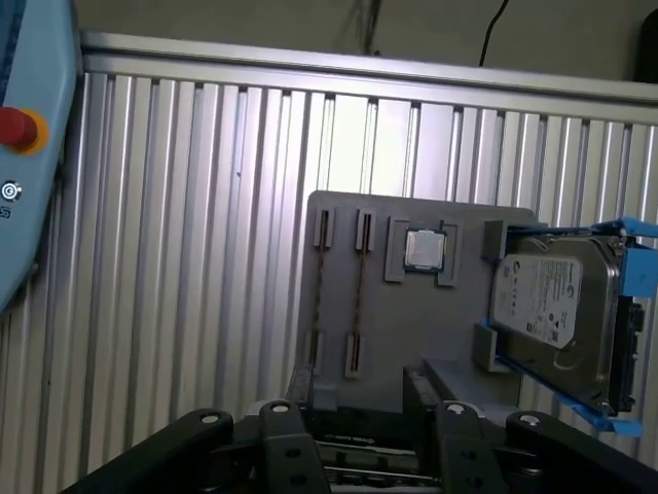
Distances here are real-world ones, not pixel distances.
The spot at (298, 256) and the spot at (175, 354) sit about 0.145 metres from each other.
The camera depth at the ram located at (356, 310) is 0.364 metres.
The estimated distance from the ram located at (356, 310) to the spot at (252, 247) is 0.110 metres.
